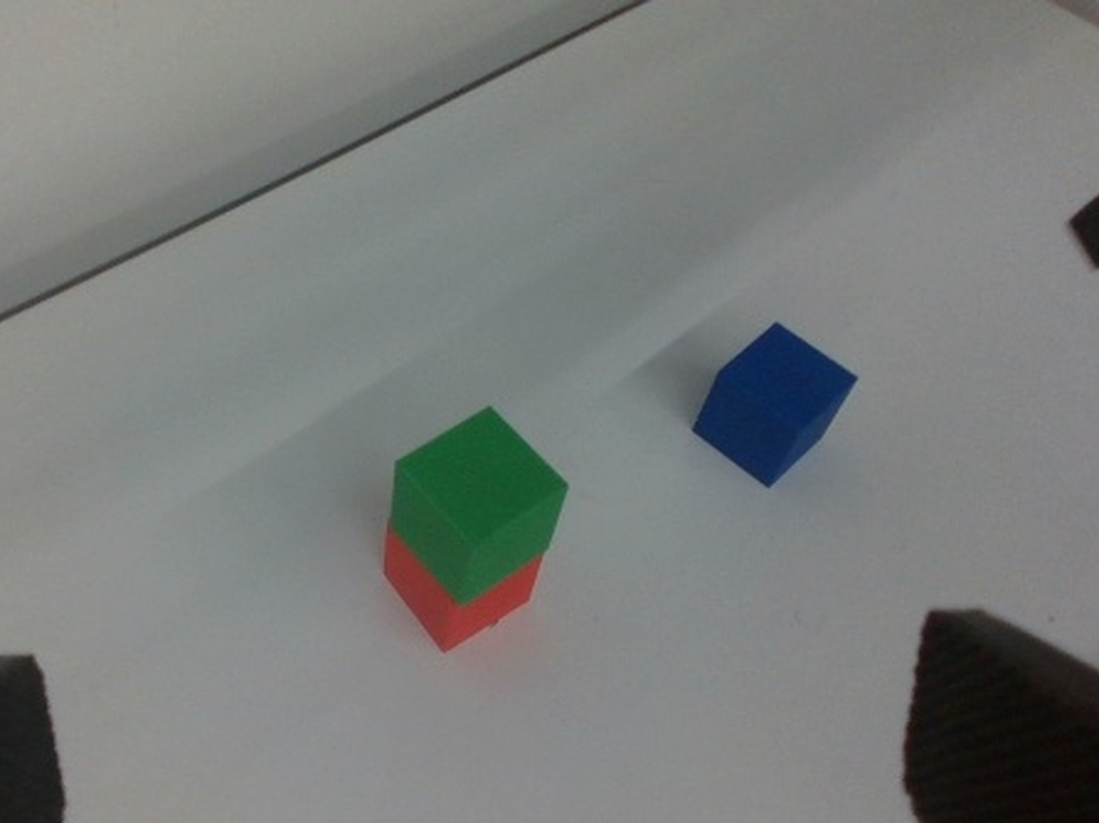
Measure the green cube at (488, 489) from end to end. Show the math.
Physical span ≈ 6.5 cm
Edges: (416, 553), (533, 451)
Span in pixels = √((533 - 416)² + (553 - 451)²) = 155 px
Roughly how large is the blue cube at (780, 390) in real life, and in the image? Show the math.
Physical span ≈ 6.8 cm
Edges: (732, 458), (812, 346)
Span in pixels = √((812 - 732)² + (458 - 346)²) = 138 px
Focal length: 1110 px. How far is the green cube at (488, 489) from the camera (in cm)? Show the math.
Depth = focal length × physical span / span in pixels = 1110 × 6.5 / 155 = 46.5 cm
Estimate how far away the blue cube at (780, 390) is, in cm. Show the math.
Depth = focal length × physical span / span in pixels = 1110 × 6.8 / 138 = 54.7 cm
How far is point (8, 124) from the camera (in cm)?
62.9
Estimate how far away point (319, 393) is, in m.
0.589
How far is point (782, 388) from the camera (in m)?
0.542
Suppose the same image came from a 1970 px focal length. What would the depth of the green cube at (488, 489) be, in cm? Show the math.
Depth = focal length × physical span / span in pixels = 1970 × 6.5 / 155 = 82.6 cm
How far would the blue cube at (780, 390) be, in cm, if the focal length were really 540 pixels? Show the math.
Depth = focal length × physical span / span in pixels = 540 × 6.8 / 138 = 26.6 cm
